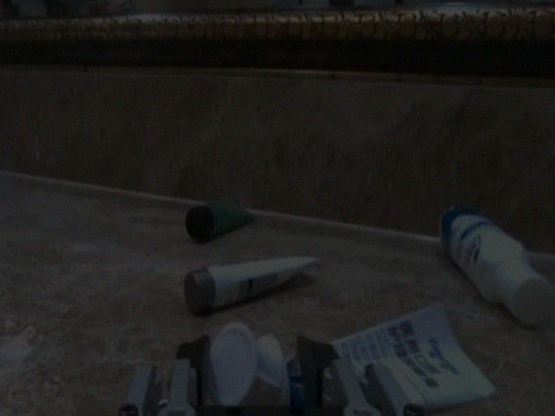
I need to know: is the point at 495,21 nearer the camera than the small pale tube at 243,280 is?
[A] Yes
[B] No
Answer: B
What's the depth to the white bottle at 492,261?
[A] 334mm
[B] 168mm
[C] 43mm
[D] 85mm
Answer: A
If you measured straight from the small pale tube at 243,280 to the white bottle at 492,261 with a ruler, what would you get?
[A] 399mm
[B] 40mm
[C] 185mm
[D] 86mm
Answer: C
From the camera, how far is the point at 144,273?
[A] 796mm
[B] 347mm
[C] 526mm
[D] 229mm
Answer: B
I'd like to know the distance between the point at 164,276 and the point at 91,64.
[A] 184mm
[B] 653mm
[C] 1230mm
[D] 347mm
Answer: D
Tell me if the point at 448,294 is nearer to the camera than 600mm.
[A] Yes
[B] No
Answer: A
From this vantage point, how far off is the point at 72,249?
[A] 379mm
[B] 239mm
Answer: A
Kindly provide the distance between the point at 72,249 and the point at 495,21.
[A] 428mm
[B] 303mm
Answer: A
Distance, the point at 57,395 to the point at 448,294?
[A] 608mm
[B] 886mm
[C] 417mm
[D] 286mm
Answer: D
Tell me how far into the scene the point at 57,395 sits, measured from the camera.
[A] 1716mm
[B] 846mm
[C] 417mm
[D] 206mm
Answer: D
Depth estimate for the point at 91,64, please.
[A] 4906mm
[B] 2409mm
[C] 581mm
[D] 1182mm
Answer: C
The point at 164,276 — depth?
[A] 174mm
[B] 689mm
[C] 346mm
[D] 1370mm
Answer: C
